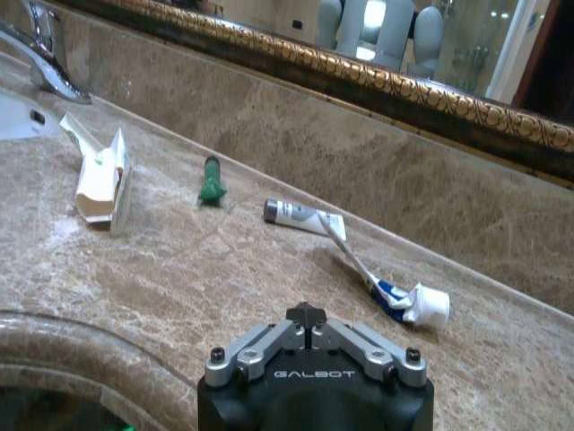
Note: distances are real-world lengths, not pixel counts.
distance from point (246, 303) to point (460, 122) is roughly 0.364 m
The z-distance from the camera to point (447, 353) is 0.260 m.
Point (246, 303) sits 0.239 m from the camera.
